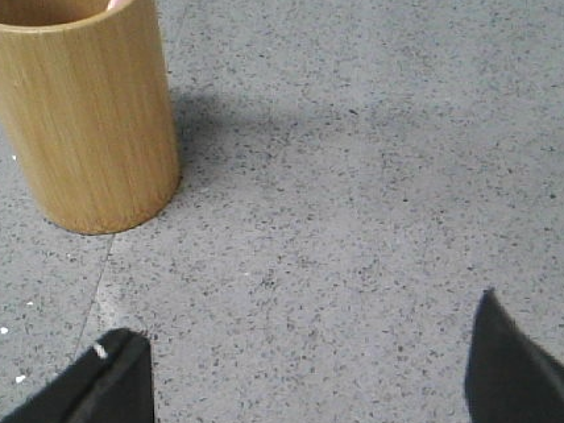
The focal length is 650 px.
- I'd like the distance from the camera to the point at (198, 19). Reply in plain English.
- Somewhere near 46.3 centimetres.
- Estimate the true distance between the point at (556, 377) and the point at (53, 129). Reply in plain English.
- 24.3 centimetres
- Is the point at (501, 153) in front of the point at (556, 377), as seen from the camera? Yes or no?
- No
- Need to know the nearer one: the point at (386, 280) or the point at (53, 129). Reply in plain English.
- The point at (53, 129) is closest.
